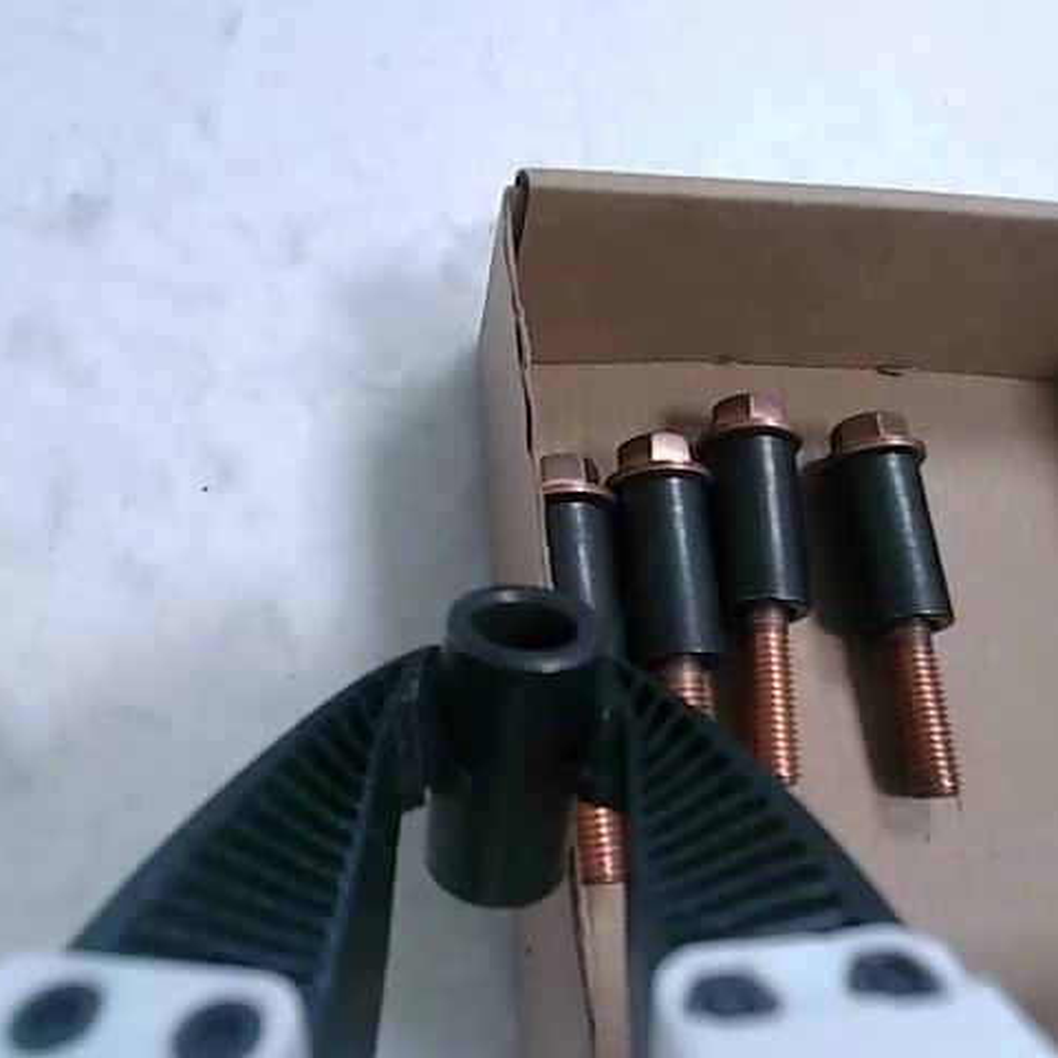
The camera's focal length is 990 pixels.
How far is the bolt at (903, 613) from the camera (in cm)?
19.7
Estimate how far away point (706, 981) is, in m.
0.073
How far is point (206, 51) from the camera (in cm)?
23.7
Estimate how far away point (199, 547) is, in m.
0.187
